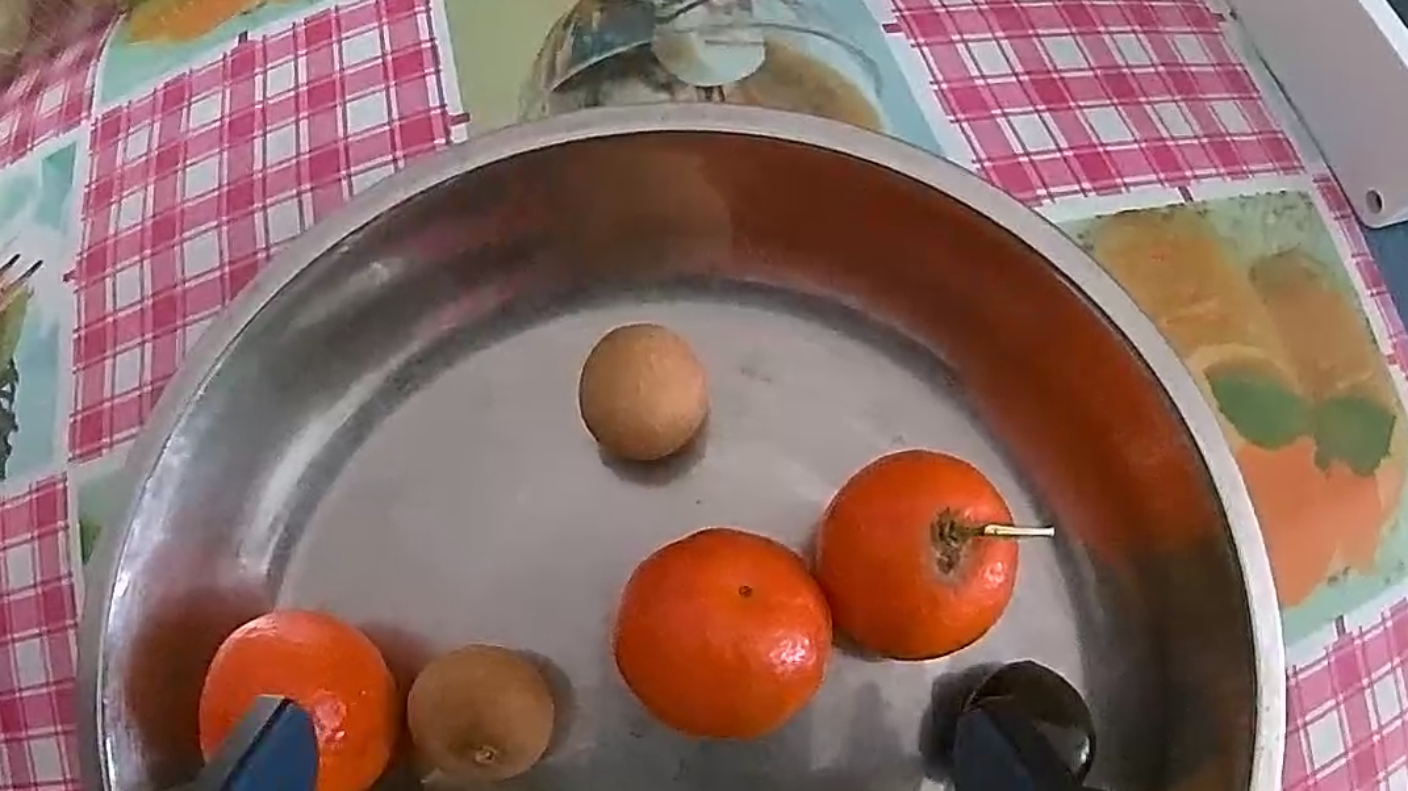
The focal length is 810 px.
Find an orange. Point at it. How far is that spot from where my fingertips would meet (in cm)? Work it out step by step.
Where the fingertips would meet: at (636, 702), depth ≈ 12.9 cm
Orange: at (725, 623), depth ≈ 12.9 cm
Ahead = object depth - fingertip depth = 12.9 - 12.9 = 0.0 cm
Right of the fingertips ≈ 1.4 cm
Down from the fingertips ≈ -1.3 cm
Total distance = √(ahead² + right² + down²) = √(0.0² + 1.4² + (-1.3)²) = 1.9 cm
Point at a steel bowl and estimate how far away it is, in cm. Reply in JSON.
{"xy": [374, 446], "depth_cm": 17.2}
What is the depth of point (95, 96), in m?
0.21
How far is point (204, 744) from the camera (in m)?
0.13
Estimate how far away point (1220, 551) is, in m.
0.12
